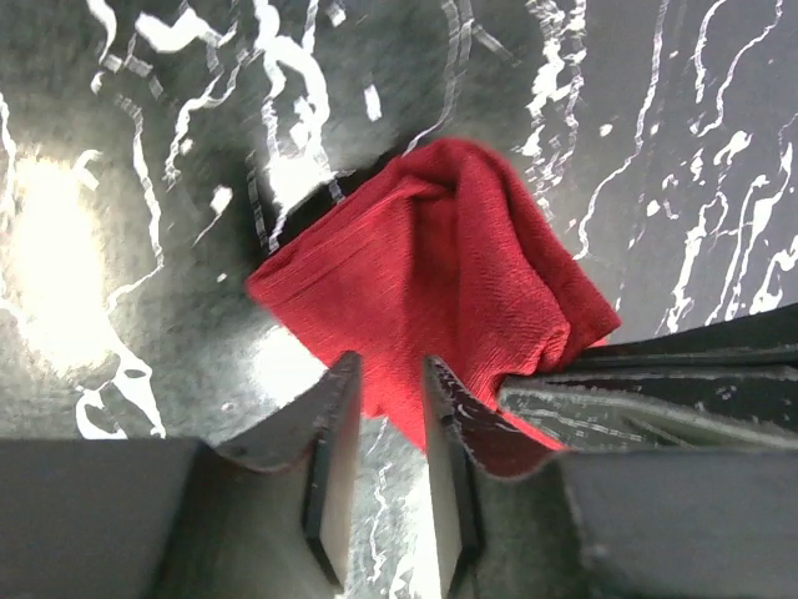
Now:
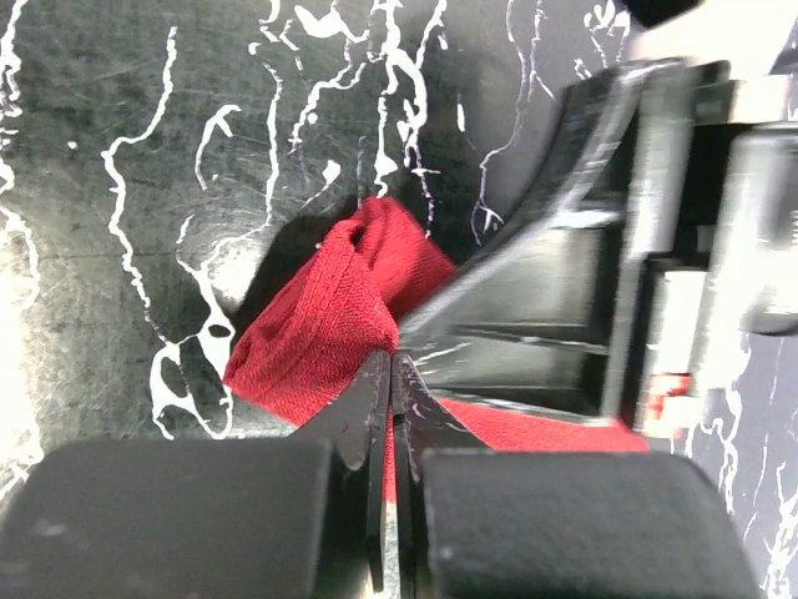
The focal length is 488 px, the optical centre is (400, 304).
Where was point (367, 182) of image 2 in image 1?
[264, 201]
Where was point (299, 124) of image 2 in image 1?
[172, 156]
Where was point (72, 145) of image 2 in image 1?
out of view
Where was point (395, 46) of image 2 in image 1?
[274, 36]
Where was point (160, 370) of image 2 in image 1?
[86, 414]
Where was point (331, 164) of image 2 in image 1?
[218, 193]
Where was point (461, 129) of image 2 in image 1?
[375, 116]
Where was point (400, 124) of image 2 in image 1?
[295, 130]
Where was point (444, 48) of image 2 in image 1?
[340, 20]
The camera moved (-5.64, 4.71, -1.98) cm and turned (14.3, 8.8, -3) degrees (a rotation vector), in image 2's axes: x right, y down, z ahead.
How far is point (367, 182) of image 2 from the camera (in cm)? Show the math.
Match in image 1: (264, 201)
Lens distortion: small
Without the rotation = (264, 201) rotated by (-14.3, -8.8, 3) degrees = (186, 313)
Parallax in x = 186 - 367 = -181 px
Pixels from centre = 186 - 400 = -214 px
Depth = (focal length · move right - pixels from centre · move ahead) / parallax = (488 · (-5.64) - (-214) · (-1.98)) / (-181) = (-2752.32 - 423.72) / (-181) = -3176.04 / (-181) = 17.5 cm
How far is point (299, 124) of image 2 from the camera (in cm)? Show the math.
Match in image 1: (172, 156)
Lens distortion: small
Without the rotation = (172, 156) rotated by (-14.3, -8.8, 3) degrees = (92, 261)
Parallax in x = 92 - 299 = -207 px
Pixels from centre = 92 - 400 = -308 px
Depth = (focal length · move right - pixels from centre · move ahead) / parallax = (488 · (-5.64) - (-308) · (-1.98)) / (-207) = (-2752.32 - 609.84) / (-207) = -3362.16 / (-207) = 16.2 cm
